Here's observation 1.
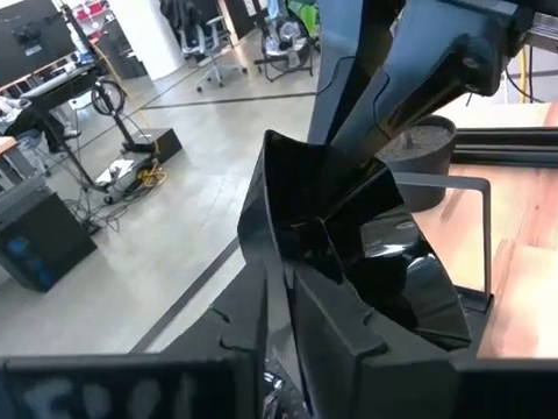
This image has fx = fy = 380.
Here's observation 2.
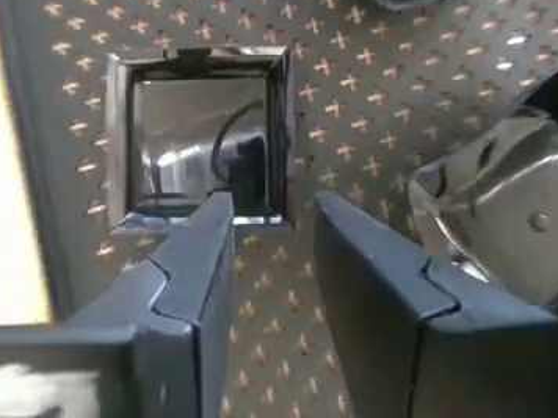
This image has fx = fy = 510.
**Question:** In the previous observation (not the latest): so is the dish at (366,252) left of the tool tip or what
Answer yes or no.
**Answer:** No.

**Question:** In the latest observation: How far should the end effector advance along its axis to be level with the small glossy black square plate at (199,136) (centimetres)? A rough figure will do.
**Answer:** Approximately 8 cm.

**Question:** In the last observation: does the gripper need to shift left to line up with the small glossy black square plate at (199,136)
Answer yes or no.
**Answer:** Yes.

